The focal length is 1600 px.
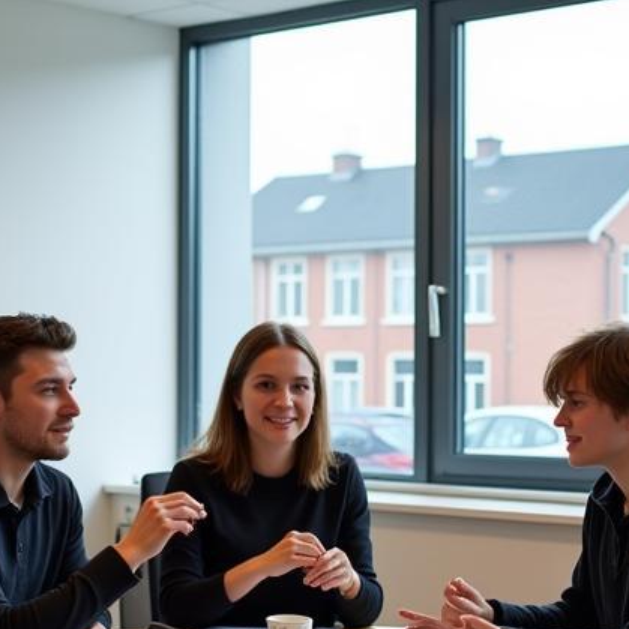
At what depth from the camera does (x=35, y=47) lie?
582cm

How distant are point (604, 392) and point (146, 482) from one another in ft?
4.40

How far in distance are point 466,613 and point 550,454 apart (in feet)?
8.44

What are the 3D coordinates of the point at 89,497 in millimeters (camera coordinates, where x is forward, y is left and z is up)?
(5942, 844, -685)

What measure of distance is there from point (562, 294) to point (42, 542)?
8.84ft

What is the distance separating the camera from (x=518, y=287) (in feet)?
18.0

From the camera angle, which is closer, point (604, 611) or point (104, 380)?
point (604, 611)

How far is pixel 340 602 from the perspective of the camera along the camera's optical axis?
3.26m

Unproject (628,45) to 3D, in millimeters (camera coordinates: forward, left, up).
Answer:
(5223, -1004, 857)

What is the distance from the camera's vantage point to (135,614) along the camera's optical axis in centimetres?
366

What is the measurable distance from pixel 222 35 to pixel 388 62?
0.76 metres

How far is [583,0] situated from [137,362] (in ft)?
7.08

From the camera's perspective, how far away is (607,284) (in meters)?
5.24

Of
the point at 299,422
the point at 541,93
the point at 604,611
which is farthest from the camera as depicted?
the point at 541,93

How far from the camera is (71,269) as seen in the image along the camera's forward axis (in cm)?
593

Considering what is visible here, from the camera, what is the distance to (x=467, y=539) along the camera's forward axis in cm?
514

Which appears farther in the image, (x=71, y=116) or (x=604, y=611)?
(x=71, y=116)

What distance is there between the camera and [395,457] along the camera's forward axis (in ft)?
18.9

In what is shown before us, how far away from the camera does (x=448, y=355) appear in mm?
5628

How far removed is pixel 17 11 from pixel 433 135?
60.9 inches

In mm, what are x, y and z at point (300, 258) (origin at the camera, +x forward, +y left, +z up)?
(6165, 53, 211)

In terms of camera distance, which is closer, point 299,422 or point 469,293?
point 299,422

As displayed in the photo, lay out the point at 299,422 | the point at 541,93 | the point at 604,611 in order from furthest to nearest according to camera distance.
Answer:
the point at 541,93 > the point at 299,422 > the point at 604,611
